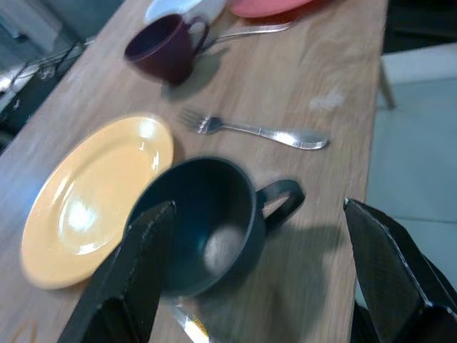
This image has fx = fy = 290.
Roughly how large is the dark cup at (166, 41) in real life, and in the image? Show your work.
Real span ≈ 9.4 cm
Opposite edges: (151, 76), (178, 14)
Apparent span = √((178 - 151)² + (76 - 14)²) = 68 px
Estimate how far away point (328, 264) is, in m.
0.193
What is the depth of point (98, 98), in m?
0.495
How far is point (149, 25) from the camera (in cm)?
41.8
